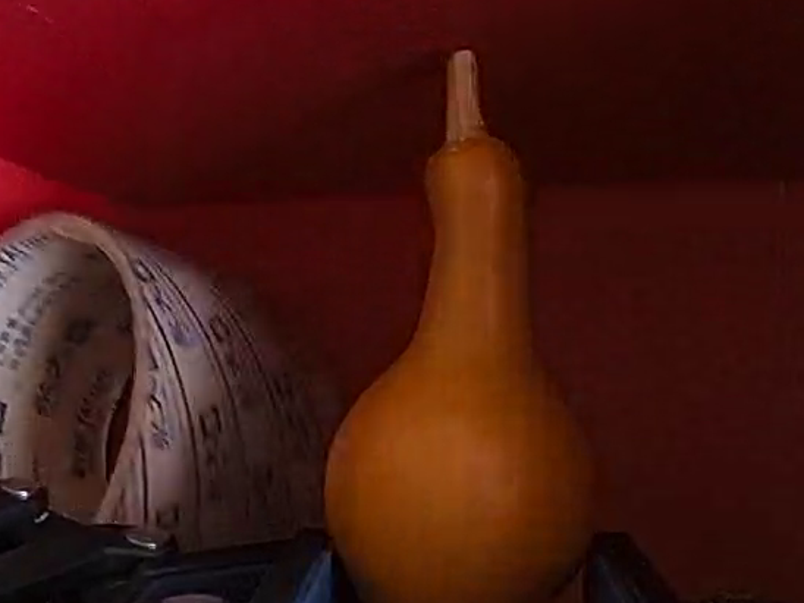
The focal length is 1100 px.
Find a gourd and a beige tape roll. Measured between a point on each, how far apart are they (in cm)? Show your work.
Gourd: pixel (462, 477), depth ≈ 12.9 cm
Beige tape roll: pixel (96, 364), depth ≈ 26.8 cm
Difference across the image ≈ 9.4 cm
Depth difference = 26.8 - 12.9 = 13.9 cm
Straight-line distance = √(difference across the image² + depth difference²) = √(9.4² + 13.9²) = 16.8 cm
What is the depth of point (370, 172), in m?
0.230
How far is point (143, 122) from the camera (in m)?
0.213
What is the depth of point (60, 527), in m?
0.168
